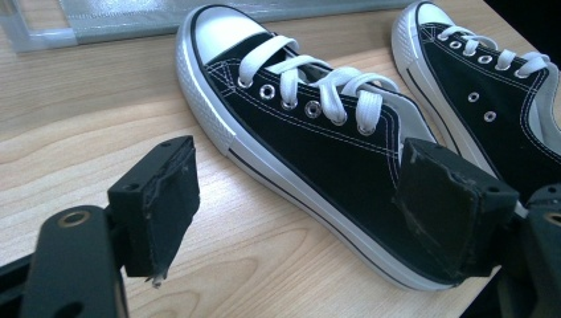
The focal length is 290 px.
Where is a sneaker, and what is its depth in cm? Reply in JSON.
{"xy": [310, 123], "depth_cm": 16.9}
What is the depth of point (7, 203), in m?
0.145
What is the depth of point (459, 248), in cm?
7.7
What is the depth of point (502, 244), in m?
0.072
